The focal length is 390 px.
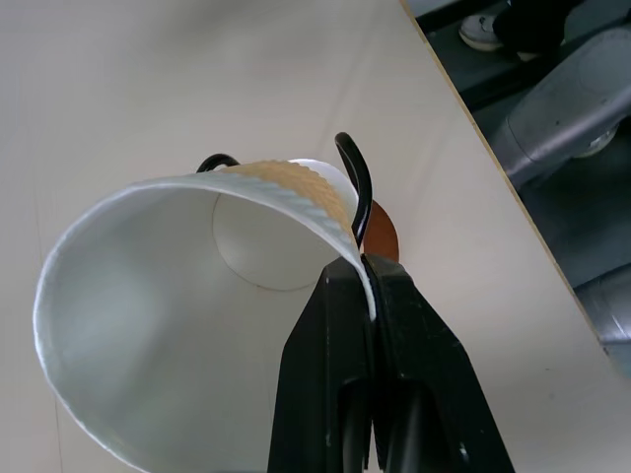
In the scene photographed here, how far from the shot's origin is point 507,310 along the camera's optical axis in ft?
0.852

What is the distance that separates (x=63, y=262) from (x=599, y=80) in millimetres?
484

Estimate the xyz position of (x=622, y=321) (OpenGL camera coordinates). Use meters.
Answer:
(0.340, -0.093, -0.425)

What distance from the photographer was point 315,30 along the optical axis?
13.62 inches

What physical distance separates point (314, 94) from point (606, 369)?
0.290 m

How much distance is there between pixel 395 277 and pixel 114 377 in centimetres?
6.8

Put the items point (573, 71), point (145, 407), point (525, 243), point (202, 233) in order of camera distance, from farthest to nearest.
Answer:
point (573, 71), point (525, 243), point (202, 233), point (145, 407)

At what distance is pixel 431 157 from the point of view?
0.968 ft

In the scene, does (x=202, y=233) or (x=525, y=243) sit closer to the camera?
(x=202, y=233)

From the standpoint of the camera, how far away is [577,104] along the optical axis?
404mm

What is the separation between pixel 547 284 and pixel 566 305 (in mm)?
17

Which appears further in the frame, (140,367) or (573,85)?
(573,85)

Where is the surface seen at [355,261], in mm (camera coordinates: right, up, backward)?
(8, -5, -76)

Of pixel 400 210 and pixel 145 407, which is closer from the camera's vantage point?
pixel 145 407

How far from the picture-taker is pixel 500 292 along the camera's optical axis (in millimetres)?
263

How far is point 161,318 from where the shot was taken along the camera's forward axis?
0.112 metres

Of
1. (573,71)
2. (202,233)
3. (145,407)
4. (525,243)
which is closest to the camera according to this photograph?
(145,407)

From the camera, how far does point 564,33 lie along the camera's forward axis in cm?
96.7

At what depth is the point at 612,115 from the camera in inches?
15.70

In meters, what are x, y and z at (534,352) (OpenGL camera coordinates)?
(0.143, -0.075, -0.251)

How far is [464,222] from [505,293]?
56 millimetres

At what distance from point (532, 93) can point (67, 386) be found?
51.9 cm

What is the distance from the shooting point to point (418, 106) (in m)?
0.307
